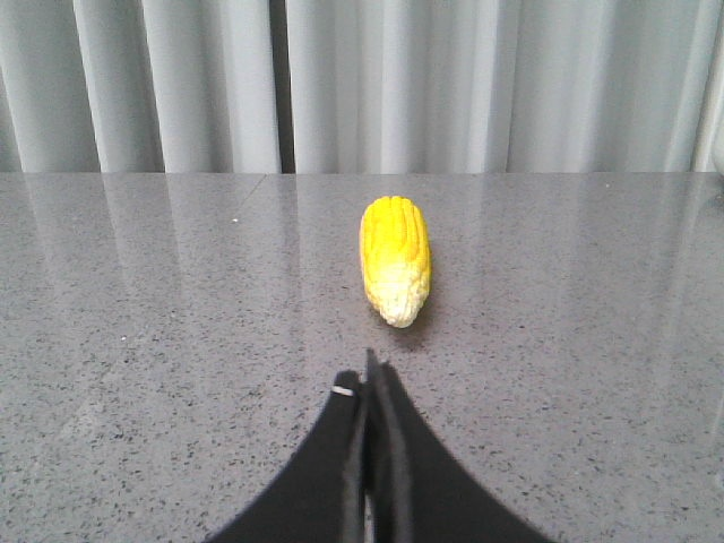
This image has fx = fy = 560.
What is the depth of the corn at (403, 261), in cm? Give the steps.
Real span ≈ 4.5 cm
Edge pixels: (361, 265), (431, 259)
Span in pixels = √((431 − 361)² + (265 − 259)²) = 70 px
Depth = focal length × real span ÷ span in pixels = 560 × 4.5 ÷ 70 = 36.0 cm
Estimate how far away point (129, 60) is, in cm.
71.4
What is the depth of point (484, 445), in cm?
24.6
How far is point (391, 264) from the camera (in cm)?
33.5
